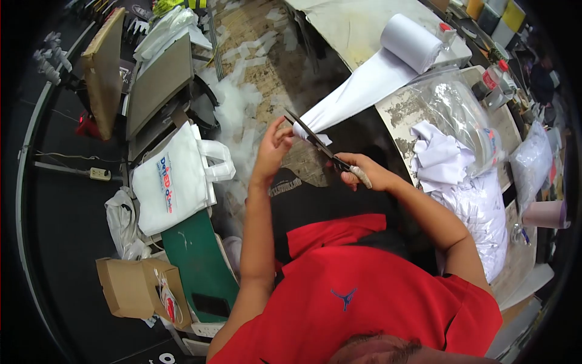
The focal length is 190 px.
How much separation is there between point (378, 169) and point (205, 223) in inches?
20.90

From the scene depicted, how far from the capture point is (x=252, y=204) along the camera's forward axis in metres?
0.394

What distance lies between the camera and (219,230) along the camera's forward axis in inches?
54.57

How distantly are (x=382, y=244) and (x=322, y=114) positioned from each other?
1.175 ft

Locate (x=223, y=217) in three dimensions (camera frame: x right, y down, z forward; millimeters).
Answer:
(-537, 308, 1381)

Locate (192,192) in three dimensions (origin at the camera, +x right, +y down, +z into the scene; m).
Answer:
(-0.308, 0.044, 0.521)

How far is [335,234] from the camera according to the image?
18.27 inches

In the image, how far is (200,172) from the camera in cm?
52.8

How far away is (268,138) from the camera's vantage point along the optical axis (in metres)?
0.399

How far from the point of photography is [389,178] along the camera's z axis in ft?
1.111

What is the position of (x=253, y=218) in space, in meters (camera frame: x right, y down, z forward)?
(-0.083, 0.086, 0.391)

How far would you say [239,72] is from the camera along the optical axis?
1545 millimetres

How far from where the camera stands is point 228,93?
1.526m

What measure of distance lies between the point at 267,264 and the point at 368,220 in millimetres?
286

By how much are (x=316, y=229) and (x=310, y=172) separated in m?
0.775

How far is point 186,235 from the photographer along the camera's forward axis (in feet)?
1.861

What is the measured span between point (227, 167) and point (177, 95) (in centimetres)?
44.1

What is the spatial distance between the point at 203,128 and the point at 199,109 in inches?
18.98
